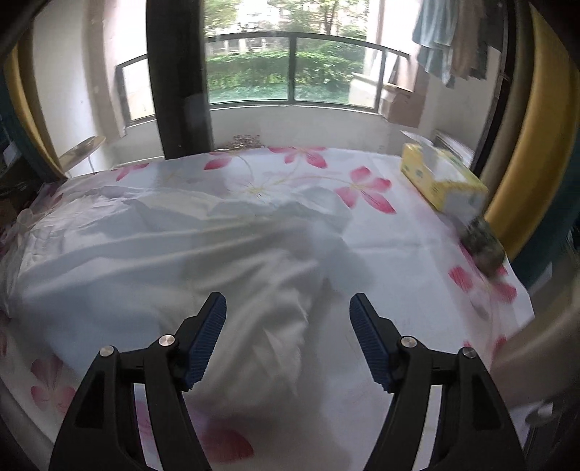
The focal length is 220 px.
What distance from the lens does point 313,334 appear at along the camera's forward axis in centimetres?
14.8

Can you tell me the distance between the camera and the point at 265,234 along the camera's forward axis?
0.207m

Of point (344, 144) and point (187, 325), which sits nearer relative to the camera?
point (187, 325)

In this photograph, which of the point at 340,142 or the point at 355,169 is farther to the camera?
the point at 340,142

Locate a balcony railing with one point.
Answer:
(294, 36)

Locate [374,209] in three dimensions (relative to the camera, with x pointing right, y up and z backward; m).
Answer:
(0.098, 0.035, -0.241)

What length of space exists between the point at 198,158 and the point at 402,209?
0.321 meters

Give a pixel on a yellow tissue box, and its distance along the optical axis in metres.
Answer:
(440, 181), 0.214 metres

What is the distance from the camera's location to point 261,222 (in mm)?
218

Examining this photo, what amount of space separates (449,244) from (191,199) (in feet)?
1.012

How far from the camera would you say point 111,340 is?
0.400ft

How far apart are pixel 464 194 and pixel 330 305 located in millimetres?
222

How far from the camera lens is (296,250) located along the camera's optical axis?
0.199 metres

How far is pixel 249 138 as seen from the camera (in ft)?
5.144

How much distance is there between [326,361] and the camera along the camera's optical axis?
0.441 feet

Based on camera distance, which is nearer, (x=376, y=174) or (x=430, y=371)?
(x=430, y=371)

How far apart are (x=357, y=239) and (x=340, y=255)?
0.027 meters

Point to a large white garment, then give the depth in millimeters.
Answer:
(163,246), 192 millimeters

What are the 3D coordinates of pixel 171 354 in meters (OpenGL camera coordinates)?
(-0.044, -0.042, -0.067)

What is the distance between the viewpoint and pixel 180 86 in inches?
11.98
